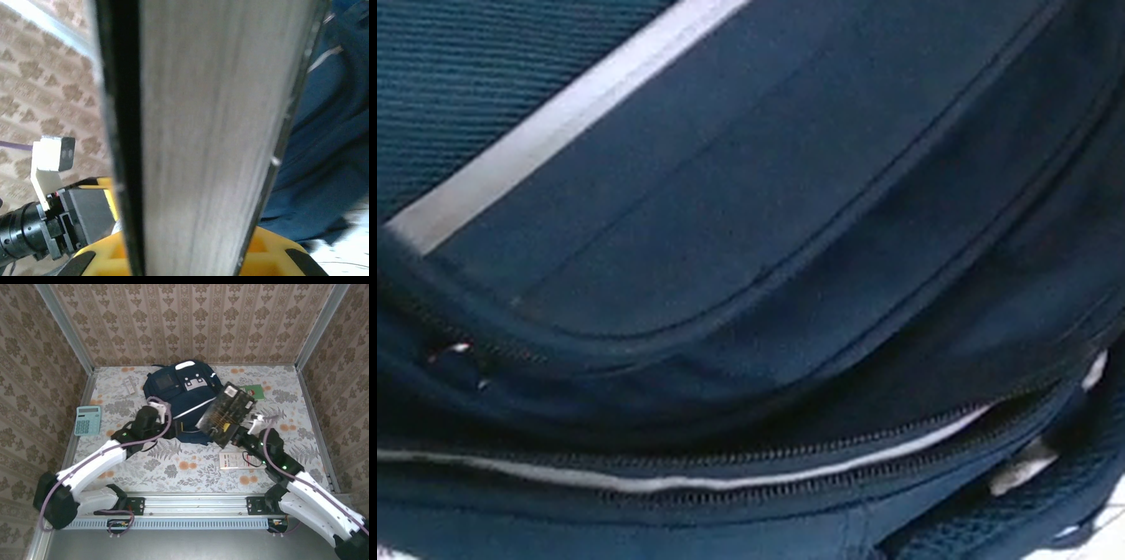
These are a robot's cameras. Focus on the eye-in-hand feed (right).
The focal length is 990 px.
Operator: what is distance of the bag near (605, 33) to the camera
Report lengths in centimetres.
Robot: 22.9 centimetres
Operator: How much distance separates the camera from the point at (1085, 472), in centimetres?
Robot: 24.6 centimetres
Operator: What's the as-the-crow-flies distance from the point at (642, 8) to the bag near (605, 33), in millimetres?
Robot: 11 millimetres
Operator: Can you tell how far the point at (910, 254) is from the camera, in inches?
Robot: 9.3 inches
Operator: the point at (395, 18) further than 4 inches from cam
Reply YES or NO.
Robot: YES
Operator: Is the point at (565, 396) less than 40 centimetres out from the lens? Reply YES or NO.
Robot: YES
